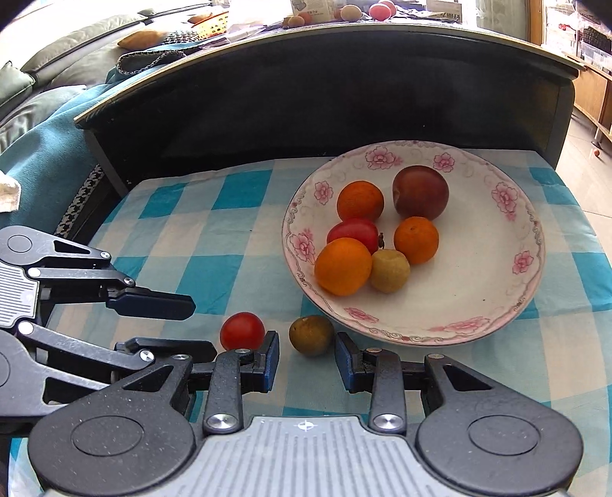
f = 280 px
Where in the image do you see a greenish-brown fruit, and how far from the camera (in inches)?
=> (x=311, y=335), 6.2 in
From this vantage point, how far off is pixel (x=287, y=302)?
=> 7.7 in
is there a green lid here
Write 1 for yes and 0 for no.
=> 0
Give a pixel on a red tomato, and its distance along the optical axis in inches.
=> (x=242, y=330), 5.9 in
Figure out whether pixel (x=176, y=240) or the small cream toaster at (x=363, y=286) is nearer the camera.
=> I can't spot any small cream toaster.
